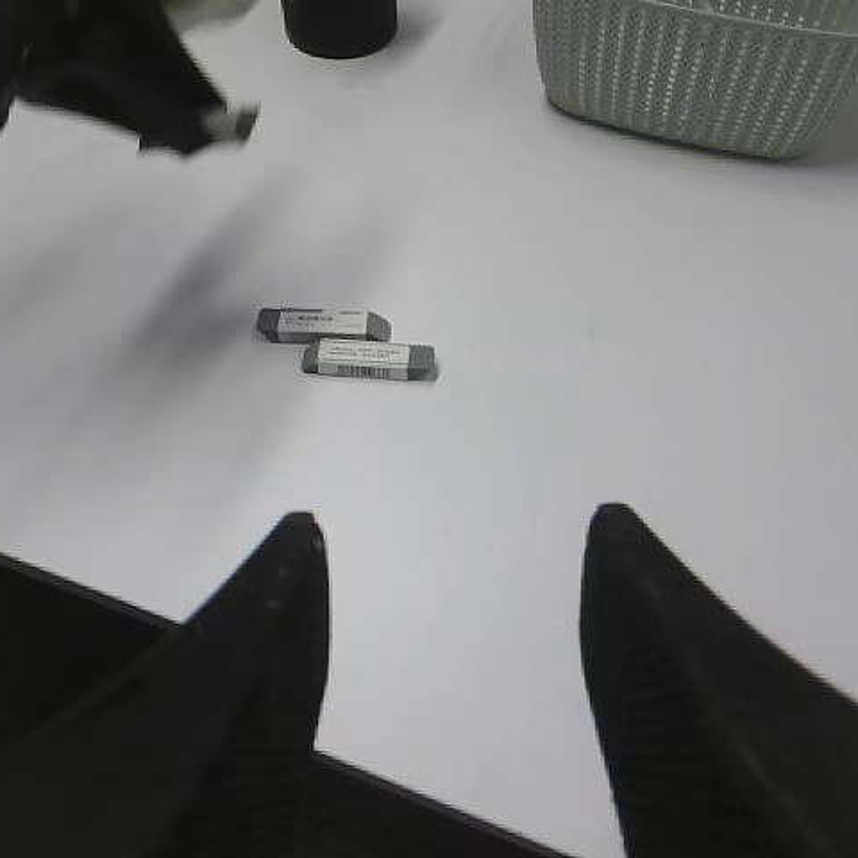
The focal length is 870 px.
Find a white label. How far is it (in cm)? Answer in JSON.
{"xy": [331, 322], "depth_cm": 42.9}
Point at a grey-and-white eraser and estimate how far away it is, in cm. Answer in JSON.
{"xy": [344, 358], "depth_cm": 41.7}
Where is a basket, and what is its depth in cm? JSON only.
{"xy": [737, 75], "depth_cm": 47.4}
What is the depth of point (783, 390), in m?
0.419
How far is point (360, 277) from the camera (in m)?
0.459
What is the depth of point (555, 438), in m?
0.401
